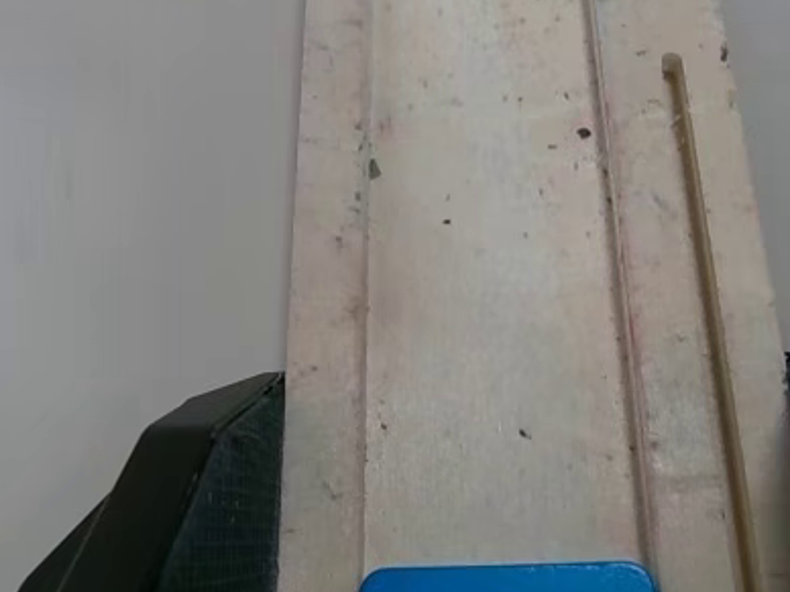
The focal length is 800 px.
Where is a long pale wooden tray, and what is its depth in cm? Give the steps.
Location: (536, 354)
Endpoints: (288, 367), (780, 367)
Size in pixels = 780 − 288 = 492 px
True size ≈ 6.2 cm
Depth = focal length × true size ÷ size in pixels = 800 × 6.2 ÷ 492 = 10.1 cm
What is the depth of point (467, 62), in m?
0.117
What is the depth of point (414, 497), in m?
0.096
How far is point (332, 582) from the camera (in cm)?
9.0
